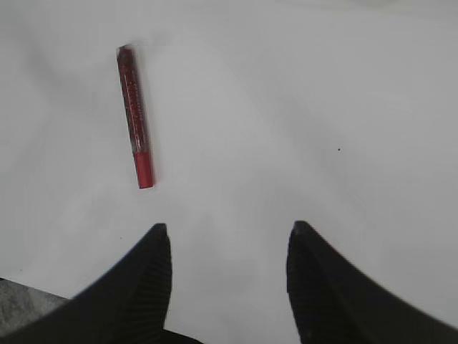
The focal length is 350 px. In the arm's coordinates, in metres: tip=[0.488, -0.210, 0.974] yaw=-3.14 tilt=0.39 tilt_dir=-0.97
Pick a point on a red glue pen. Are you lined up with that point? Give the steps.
Red glue pen: at (134, 115)
Going straight down, the gripper lands at: (271, 164)
Error right in the image: about -0.122 m
Error up in the image: about 0.042 m
Image right, in the arm's axes = (cos(yaw), sin(yaw)) = (cos(-3.14), sin(-3.14)) = (-1.000, -0.002)
Image up, in the arm's axes = (-sin(yaw), cos(yaw)) = (0.002, -1.000)
Move = error right * image right + error up * image up = -0.122 * (-1.000, -0.002) + 0.042 * (0.002, -1.000) = (0.122, -0.042) m
Goal = tip + move = (0.488, -0.210) + (0.122, -0.042) = (0.610, -0.252) m
Distance to move = sqrt(0.122^2 + (-0.042)^2) = 0.129 m
Lined up (within 0.02 m)? 0.129 >= 0.02, so no
